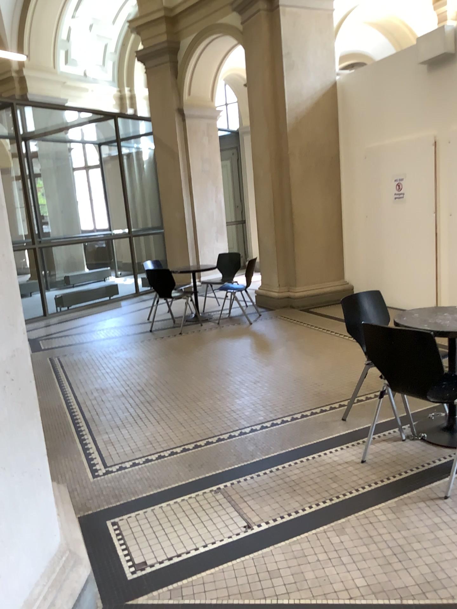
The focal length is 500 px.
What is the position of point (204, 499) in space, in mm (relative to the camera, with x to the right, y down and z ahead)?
(-125, 997, 2557)

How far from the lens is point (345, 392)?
3.87 m

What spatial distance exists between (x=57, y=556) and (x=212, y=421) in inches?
71.5

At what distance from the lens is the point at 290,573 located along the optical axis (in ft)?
6.57

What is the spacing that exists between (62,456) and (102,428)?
0.44 m

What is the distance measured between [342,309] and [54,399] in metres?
2.42

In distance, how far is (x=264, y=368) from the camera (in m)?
4.53

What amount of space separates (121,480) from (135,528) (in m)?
0.49

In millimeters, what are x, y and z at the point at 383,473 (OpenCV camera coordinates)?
(810, 900, 2660)

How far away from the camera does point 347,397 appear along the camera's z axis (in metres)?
3.74

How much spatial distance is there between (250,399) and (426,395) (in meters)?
1.60

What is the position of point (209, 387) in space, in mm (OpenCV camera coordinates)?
(-165, 705, 4180)

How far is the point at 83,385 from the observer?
4469 mm

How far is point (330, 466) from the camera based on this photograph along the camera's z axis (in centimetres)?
277

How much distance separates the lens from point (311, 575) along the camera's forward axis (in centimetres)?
198

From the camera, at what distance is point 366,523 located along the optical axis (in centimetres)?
227

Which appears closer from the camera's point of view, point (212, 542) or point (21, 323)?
point (21, 323)

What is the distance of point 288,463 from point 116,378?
2.25 metres

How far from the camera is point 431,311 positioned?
3.09 meters
